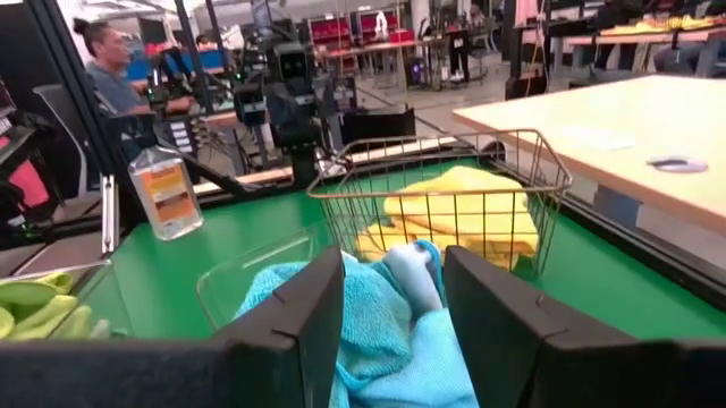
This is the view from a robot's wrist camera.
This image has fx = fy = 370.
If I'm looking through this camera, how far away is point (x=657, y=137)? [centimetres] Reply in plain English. The camera is 72.5 cm from point (x=657, y=137).
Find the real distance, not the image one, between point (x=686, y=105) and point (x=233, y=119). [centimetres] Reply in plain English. approx 174.0 cm
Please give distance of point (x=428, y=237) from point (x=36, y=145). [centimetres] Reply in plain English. roughly 90.3 cm
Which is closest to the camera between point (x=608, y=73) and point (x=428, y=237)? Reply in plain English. I'd say point (x=428, y=237).
